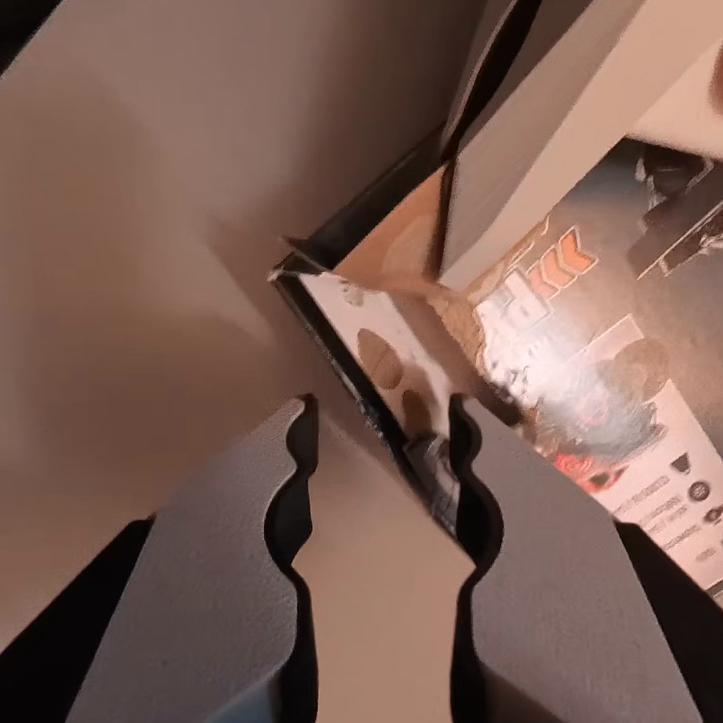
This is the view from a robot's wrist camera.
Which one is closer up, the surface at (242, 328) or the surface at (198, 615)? surface at (198, 615)
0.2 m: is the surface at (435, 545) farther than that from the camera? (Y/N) Y
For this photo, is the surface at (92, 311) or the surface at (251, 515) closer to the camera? surface at (251, 515)
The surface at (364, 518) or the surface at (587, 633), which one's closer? surface at (587, 633)
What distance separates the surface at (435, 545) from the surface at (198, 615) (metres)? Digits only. 0.185
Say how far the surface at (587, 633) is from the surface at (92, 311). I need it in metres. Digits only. 0.210
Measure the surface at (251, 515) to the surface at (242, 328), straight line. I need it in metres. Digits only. 0.145
